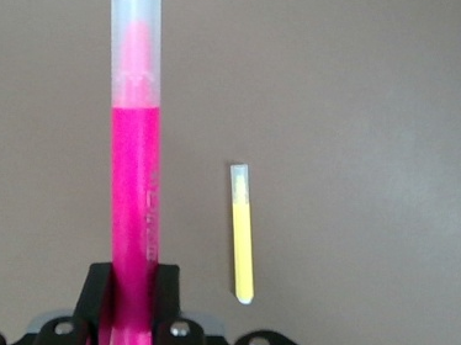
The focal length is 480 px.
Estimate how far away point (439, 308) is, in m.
0.46
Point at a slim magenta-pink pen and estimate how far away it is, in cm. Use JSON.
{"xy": [133, 8], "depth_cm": 13.6}
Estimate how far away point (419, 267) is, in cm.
45.5
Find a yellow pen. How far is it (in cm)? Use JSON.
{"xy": [240, 186], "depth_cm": 43.1}
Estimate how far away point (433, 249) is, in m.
0.45
